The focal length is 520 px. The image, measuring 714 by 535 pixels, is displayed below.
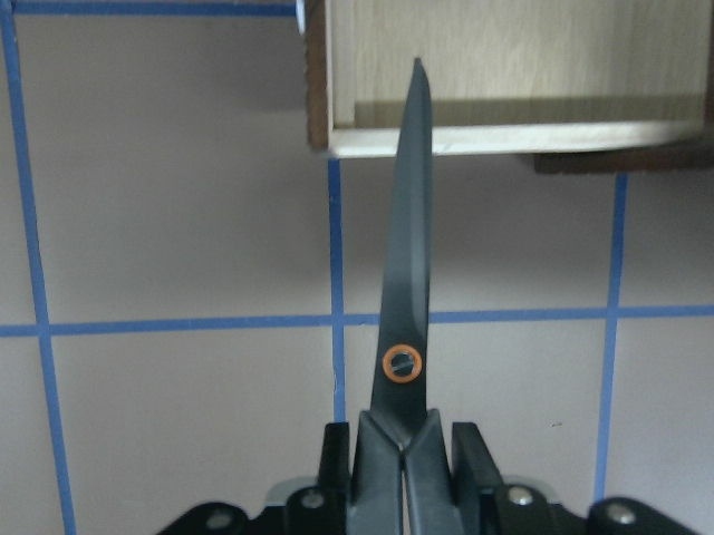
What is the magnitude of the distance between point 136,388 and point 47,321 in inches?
3.52

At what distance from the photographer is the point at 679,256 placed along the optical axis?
1.451ft

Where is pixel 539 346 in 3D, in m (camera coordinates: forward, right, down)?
(0.449, 0.154, 0.069)

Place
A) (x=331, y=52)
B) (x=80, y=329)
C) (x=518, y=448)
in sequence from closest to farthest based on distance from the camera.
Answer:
1. (x=331, y=52)
2. (x=80, y=329)
3. (x=518, y=448)

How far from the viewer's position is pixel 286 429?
0.449 metres

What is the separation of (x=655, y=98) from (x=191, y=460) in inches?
17.29

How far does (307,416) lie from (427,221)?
34.7 cm

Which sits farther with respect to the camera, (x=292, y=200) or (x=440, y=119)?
(x=292, y=200)

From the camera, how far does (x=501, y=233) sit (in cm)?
43.0

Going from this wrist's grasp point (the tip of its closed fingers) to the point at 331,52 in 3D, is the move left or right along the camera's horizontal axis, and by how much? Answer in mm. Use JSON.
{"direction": "left", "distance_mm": 29}

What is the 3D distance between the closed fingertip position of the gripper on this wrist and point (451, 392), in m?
0.303

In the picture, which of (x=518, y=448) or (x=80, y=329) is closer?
(x=80, y=329)

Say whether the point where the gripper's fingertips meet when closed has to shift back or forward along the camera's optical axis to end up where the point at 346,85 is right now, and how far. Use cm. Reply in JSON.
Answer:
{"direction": "forward", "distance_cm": 13.1}

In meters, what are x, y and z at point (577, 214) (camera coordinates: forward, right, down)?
(0.431, 0.180, -0.043)

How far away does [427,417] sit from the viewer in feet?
0.465

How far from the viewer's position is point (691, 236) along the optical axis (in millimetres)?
440

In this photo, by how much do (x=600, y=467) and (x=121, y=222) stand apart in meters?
0.471

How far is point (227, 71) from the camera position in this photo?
0.395 meters

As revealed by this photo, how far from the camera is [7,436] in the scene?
0.434 metres

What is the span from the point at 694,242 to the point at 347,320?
305 millimetres

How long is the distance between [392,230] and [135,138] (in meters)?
0.330

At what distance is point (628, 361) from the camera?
1.499ft

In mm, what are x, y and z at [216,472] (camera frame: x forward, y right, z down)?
(451, -127, 180)

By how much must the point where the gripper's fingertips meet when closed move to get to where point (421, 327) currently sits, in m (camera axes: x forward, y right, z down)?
(-0.022, 0.004, -0.042)

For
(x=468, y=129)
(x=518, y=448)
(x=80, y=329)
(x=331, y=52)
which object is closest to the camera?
(x=468, y=129)

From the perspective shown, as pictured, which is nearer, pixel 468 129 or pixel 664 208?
pixel 468 129

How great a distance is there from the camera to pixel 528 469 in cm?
47.0
